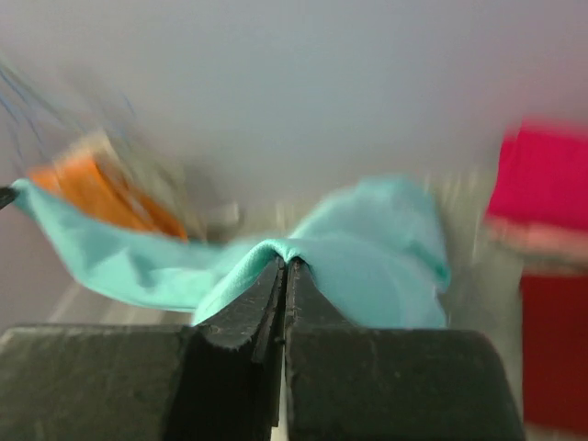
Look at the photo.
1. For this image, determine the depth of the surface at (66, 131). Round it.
29 inches, roughly.
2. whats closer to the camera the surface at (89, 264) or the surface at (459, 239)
Pretty sure it's the surface at (89, 264).
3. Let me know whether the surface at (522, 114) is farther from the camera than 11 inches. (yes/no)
Yes.
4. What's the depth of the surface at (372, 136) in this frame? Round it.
The surface at (372, 136) sits about 28 inches away.
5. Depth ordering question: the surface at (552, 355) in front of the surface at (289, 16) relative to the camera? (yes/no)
Yes.
